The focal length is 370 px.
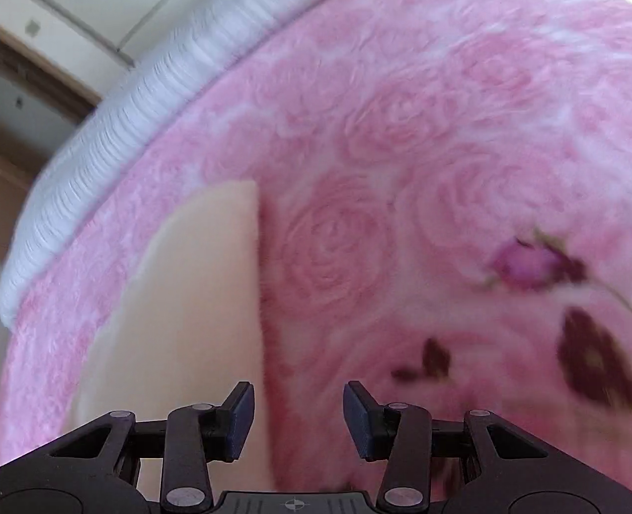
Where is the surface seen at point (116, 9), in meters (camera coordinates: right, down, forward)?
(-1.066, -1.427, 1.501)

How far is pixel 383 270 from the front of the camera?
9.36 inches

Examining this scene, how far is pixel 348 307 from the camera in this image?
23.7 cm

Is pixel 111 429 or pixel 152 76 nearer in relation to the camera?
pixel 111 429

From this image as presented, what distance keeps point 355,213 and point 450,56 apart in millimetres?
208

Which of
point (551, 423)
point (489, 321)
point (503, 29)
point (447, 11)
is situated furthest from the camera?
point (447, 11)

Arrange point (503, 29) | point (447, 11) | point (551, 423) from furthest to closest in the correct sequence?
point (447, 11)
point (503, 29)
point (551, 423)

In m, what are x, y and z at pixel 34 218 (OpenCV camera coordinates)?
(-0.717, -0.122, 0.751)

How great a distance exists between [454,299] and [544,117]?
0.16 meters

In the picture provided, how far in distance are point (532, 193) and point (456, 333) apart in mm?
102

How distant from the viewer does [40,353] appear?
58.4 cm

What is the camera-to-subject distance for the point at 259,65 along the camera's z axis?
1.890 feet

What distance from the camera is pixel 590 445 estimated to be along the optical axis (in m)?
0.12

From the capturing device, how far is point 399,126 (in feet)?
1.01

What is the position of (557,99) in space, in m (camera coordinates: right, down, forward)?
(0.185, -0.126, 0.223)

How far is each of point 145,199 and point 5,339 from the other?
1.76 m

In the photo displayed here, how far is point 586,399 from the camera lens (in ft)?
0.42

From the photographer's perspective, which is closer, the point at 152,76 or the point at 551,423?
the point at 551,423

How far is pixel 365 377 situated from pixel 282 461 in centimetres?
7.2

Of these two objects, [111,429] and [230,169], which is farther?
[230,169]

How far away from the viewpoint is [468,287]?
19.7cm

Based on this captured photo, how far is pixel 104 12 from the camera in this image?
148.8 cm

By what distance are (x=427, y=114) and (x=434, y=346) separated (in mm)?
204
